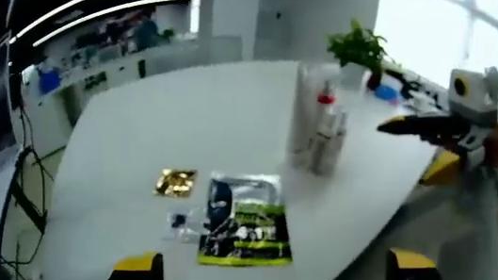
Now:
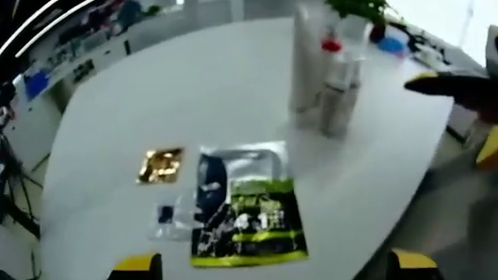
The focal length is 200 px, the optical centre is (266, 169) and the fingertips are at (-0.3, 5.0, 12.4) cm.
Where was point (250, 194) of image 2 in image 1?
[250, 212]
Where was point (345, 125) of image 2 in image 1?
[332, 166]
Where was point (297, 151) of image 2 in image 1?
[289, 184]
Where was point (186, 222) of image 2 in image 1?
[196, 229]
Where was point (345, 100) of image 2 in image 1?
[332, 145]
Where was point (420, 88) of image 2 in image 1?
[391, 130]
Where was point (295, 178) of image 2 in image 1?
[286, 204]
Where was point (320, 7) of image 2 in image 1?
[320, 63]
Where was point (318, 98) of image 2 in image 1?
[311, 142]
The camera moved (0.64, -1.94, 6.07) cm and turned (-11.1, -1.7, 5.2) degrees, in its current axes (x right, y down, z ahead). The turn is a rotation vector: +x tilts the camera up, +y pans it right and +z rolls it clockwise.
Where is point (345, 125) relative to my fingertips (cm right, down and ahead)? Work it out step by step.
In image 1: (332, 166)
Lens distortion: small
Corrected for the turn = (332, 166) rotated by (11.1, 1.7, -5.2) degrees = (338, 120)
Shift in x = 338 − 345 = -7 px, too small to triangulate
Depth ≈ 29.4 cm
Right of the camera ≈ 12.5 cm
Down from the camera ≈ -6.9 cm
Offset = (right, down, depth) − fingertips = (12.5, -6.9, 29.4) − (-0.3, 5.0, 12.4) = (12.8, -11.9, 17.0) cm
Between the fingers? no
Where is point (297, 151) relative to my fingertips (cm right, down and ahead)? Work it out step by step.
In image 1: (289, 184)
Lens distortion: small
Corrected for the turn = (289, 184) rotated by (11.1, 1.7, -5.2) degrees = (295, 143)
Shift in y = 143 − 151 = -8 px, too small to triangulate
Depth ≈ 26.9 cm
Right of the camera = (x − centre x) × depth / focal length = (297 − 266) × 26.9 / 200 = 4.2 cm
Down from the camera = (y − centre y) × depth / focal length = (151 − 169) × 26.9 / 200 = -2.4 cm
Offset = (right, down, depth) − fingertips = (4.2, -2.4, 26.9) − (-0.3, 5.0, 12.4) = (4.5, -7.4, 14.5) cm
Between the fingers? no
